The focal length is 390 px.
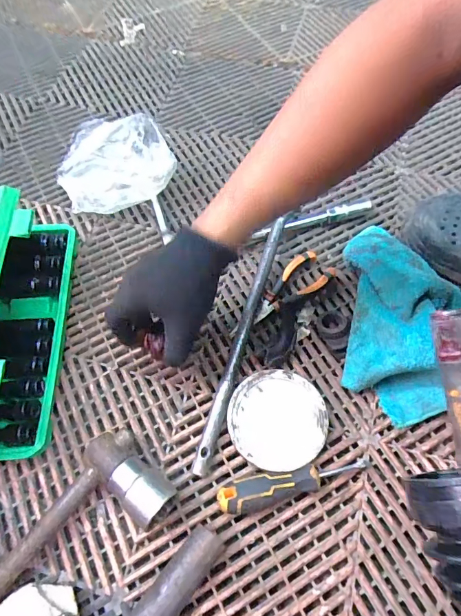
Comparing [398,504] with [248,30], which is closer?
[398,504]

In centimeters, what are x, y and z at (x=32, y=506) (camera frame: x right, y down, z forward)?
(-19.9, 19.9, 39.6)

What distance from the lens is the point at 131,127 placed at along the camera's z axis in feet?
1.731

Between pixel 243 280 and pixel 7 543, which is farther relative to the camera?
pixel 243 280

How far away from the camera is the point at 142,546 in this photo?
0.377m

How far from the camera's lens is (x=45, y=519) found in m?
0.363

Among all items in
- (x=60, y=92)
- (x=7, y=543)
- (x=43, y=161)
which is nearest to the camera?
(x=7, y=543)

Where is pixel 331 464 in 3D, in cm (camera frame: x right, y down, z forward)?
(10.4, 16.0, 40.4)

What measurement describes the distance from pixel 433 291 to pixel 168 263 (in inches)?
11.44

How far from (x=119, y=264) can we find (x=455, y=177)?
499mm

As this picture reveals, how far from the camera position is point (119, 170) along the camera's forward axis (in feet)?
1.776

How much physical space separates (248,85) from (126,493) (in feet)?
2.134

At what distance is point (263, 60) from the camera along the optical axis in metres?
0.715

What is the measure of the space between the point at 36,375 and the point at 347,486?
34.5 cm

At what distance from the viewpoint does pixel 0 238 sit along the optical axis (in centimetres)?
40.6

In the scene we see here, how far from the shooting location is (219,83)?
67.9 centimetres

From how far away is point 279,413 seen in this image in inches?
16.42

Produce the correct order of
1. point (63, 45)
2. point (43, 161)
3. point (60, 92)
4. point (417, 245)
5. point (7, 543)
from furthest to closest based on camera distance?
point (63, 45) → point (60, 92) → point (43, 161) → point (417, 245) → point (7, 543)

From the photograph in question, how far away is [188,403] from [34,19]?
0.847 meters

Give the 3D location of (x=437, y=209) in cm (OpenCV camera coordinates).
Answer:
(24.8, -11.9, 47.3)

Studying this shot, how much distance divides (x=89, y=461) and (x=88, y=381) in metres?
0.098

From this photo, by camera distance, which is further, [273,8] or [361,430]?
[273,8]

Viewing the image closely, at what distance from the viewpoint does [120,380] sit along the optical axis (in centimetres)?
45.1
